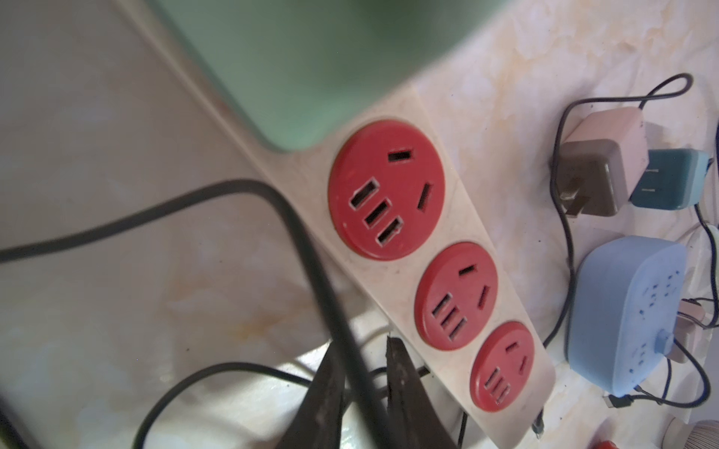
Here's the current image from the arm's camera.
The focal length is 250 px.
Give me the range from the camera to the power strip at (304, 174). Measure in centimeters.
about 6.9 cm

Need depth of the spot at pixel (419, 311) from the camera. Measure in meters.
about 0.089 m

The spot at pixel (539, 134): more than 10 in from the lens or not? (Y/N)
N

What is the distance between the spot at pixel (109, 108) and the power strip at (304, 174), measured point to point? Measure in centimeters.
about 5.4 cm

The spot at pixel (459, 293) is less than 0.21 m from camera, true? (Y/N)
Y

